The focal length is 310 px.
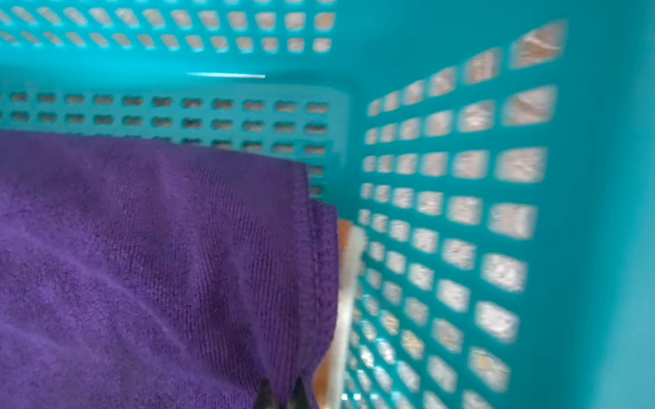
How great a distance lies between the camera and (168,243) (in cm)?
12.0

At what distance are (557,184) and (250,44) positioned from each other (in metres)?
0.117

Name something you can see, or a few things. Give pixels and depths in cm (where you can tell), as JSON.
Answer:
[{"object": "peach towel", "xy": [322, 380]}, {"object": "purple towel", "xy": [76, 281], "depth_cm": 11.3}, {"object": "teal basket", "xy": [619, 187]}]

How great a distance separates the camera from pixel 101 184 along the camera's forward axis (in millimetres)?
119

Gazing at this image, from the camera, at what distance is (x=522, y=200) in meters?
0.072

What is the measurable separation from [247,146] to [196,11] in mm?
58

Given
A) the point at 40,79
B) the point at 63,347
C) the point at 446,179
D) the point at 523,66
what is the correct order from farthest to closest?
the point at 40,79
the point at 63,347
the point at 446,179
the point at 523,66

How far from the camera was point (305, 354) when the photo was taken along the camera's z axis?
0.323 ft

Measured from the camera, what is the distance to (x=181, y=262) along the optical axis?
0.393ft

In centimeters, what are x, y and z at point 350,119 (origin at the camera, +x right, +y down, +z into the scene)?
(1.0, -3.8, 15.1)

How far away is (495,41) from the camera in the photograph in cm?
7.7

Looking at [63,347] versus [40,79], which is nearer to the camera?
[63,347]

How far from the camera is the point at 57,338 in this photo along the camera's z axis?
0.113 m

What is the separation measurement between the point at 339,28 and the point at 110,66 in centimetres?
11.3

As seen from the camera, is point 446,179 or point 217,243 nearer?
point 446,179

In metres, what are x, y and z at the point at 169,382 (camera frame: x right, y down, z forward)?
(-0.070, 0.074, 0.122)

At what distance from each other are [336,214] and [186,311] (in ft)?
0.238

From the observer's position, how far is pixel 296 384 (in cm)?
8.2
